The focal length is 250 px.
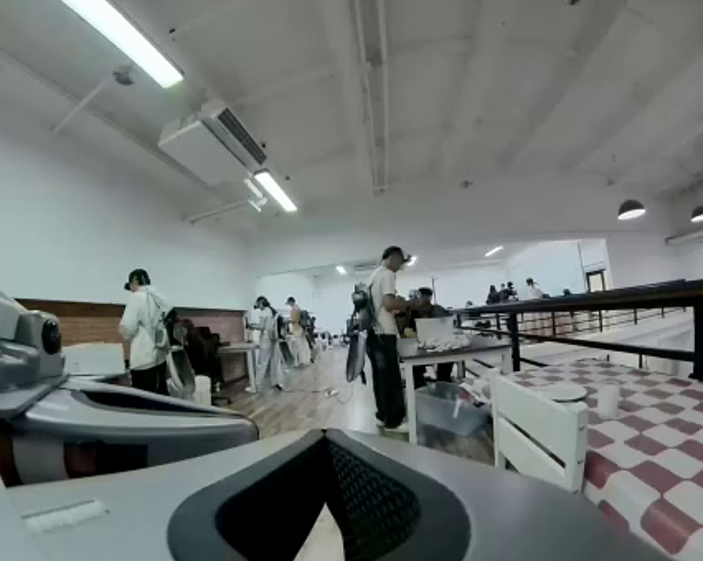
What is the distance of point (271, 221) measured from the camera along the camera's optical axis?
483.9cm

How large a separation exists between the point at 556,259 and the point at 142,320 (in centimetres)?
664.2

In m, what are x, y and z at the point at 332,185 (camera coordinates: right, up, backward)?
(-0.310, 1.646, -4.205)

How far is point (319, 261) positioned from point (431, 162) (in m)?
2.662

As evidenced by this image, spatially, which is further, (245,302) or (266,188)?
(245,302)

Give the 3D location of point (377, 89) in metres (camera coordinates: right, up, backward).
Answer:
(0.308, 2.056, -2.384)

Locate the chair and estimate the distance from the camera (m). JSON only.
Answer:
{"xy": [538, 434], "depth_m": 0.400}

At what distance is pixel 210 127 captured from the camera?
185.1cm

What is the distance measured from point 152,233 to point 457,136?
14.753ft

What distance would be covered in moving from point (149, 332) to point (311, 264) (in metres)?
3.216

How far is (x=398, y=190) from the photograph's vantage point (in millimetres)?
4579

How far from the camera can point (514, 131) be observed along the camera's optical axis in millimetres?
3244

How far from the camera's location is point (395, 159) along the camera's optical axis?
12.733 feet

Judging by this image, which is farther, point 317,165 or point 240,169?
point 317,165

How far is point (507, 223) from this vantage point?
4255 millimetres

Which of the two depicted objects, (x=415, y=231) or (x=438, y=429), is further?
(x=415, y=231)

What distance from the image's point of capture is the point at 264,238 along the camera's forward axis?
190.53 inches

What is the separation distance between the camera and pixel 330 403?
2.844 meters
